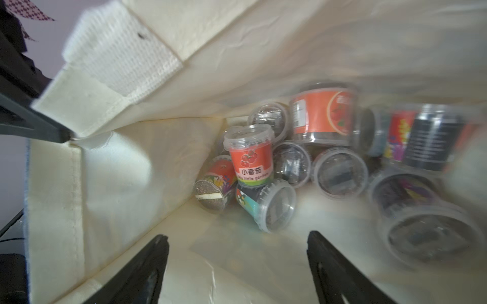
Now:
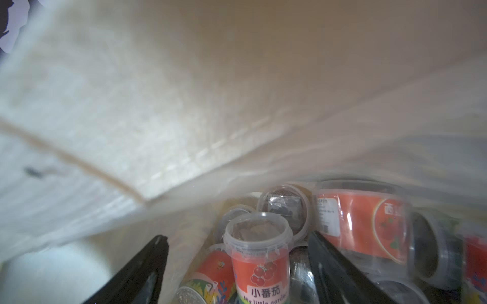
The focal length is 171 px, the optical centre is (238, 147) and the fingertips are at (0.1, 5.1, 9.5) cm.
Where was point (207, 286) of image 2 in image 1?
[215, 177]
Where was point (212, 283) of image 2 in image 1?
[218, 176]
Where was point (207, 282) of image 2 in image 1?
[214, 175]
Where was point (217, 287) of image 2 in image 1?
[222, 178]
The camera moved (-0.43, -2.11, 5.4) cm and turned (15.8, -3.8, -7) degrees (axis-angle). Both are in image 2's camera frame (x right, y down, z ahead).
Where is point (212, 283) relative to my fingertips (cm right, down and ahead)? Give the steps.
In image 1: (218, 176)
Lens distortion: small, but non-square pixels can throw off triangulation
Depth by eye: about 18.0 cm
Right of the camera: about -2.7 cm
Down from the camera: about 13.4 cm
From the fingertips = (right, down, depth) - fingertips = (-2.7, 13.4, 18.0) - (0.1, 5.1, 9.5) = (-2.8, 8.3, 8.5) cm
If I closed now, would that point be between the fingertips? no
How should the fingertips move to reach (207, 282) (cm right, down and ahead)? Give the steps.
In image 1: (214, 175)
Lens distortion: small, but non-square pixels can throw off triangulation
Depth by eye: about 18.0 cm
Right of the camera: about -3.3 cm
Down from the camera: about 13.3 cm
From the fingertips = (right, down, depth) - fingertips = (-3.3, 13.3, 18.0) - (0.1, 5.1, 9.5) = (-3.4, 8.2, 8.5) cm
If I closed now, would that point be between the fingertips? no
